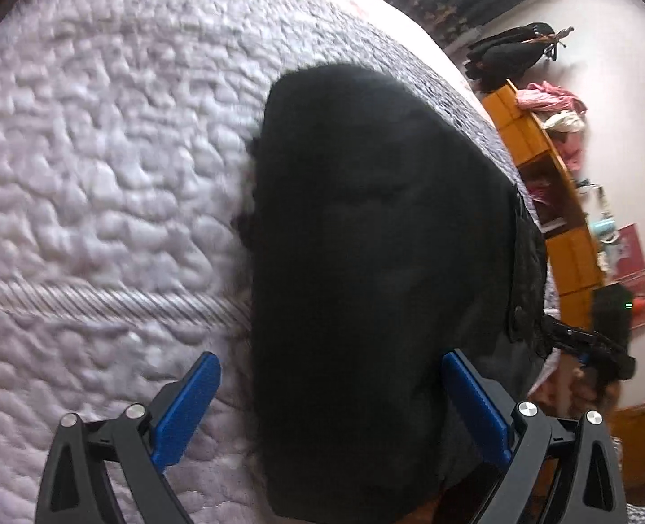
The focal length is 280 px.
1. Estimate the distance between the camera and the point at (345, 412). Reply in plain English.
The point at (345, 412) appears at a camera distance of 4in.
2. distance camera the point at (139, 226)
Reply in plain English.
The estimated depth of the point at (139, 226) from the camera is 5in.
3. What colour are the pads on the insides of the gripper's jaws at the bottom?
Blue
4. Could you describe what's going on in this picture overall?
A folded piece of dark fabric lies on a quilted, pale purple-grey surface, with a gripper's two jaws reaching in from the bottom edge. Another gripper-like device is at the right, near what looks like a hand. Behind it are wooden furniture with pink and white cloth on it and a dark bag-like item in the corner.
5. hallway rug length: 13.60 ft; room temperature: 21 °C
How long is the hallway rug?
13.60 ft
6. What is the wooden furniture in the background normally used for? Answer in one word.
Storage
